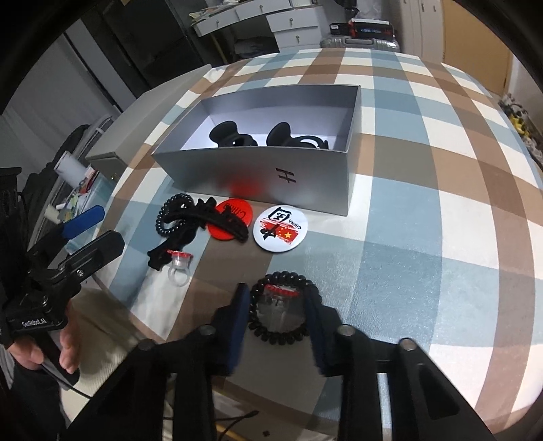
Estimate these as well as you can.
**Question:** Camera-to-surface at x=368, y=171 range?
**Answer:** 16.6 centimetres

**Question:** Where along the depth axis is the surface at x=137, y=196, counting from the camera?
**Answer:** 25.5 centimetres

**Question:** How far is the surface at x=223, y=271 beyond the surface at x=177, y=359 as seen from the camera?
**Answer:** 9.6 centimetres

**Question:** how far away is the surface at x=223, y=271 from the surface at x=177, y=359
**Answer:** 9.8 centimetres

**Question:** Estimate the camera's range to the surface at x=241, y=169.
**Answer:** 14.7 centimetres

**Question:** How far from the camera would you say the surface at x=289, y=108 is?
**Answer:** 18.1 centimetres

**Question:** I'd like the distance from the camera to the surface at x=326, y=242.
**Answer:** 14.9 centimetres

